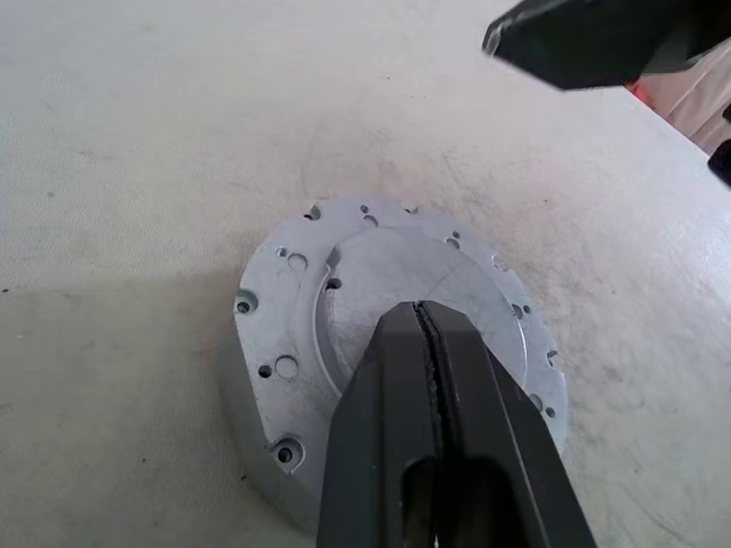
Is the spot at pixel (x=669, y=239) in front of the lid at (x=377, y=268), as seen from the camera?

no

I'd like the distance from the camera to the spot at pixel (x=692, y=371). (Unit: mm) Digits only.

206

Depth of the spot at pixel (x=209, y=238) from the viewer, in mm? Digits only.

142

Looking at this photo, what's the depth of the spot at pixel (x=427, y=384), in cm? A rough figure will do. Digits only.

7

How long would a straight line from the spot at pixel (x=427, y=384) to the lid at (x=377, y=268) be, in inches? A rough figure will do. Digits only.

2

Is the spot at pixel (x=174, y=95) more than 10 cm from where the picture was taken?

yes

